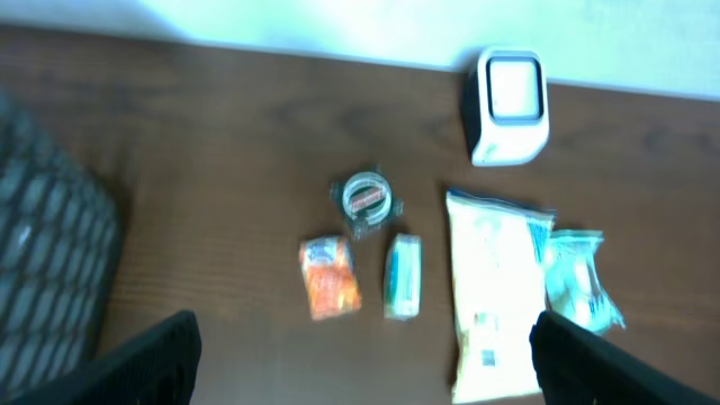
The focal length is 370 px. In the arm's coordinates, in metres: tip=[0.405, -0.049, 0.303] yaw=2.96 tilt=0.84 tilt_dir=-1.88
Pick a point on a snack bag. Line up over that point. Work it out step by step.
Snack bag: at (326, 260)
Where the gripper would land: (319, 343)
Error right in the image ≈ 0.003 m
Error up in the image ≈ 0.083 m
Image right, in the arm's axes = (cos(yaw), sin(yaw)) = (cos(2.96), sin(2.96)) = (-0.984, 0.181)
Image up, in the arm's axes = (-sin(yaw), cos(yaw)) = (-0.181, -0.984)
Move = error right × image right + error up × image up = 0.003 × (-0.984, 0.181) + 0.083 × (-0.181, -0.984) = (-0.018, -0.081) m
New position = tip + move = (0.405, -0.049) + (-0.018, -0.081) = (0.387, -0.130) m
Length of the move = √((-0.018)² + (-0.081)²) = 0.083 m
Lined up before the move (within 0.02 m)? 0.083 ≥ 0.02, so no
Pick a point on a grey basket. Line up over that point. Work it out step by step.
Grey basket: at (61, 232)
Where the gripper would land: (319, 343)
Error right in the image ≈ -0.203 m
Error up in the image ≈ 0.075 m
Image right, in the arm's axes = (cos(yaw), sin(yaw)) = (cos(2.96), sin(2.96)) = (-0.984, 0.181)
Image up, in the arm's axes = (-sin(yaw), cos(yaw)) = (-0.181, -0.984)
Move = error right × image right + error up × image up = -0.203 × (-0.984, 0.181) + 0.075 × (-0.181, -0.984) = (0.186, -0.111) m
New position = tip + move = (0.405, -0.049) + (0.186, -0.111) = (0.591, -0.160) m
Length of the move = √(0.186² + (-0.111)²) = 0.217 m
Lined up before the move (within 0.02 m)? 0.217 ≥ 0.02, so no
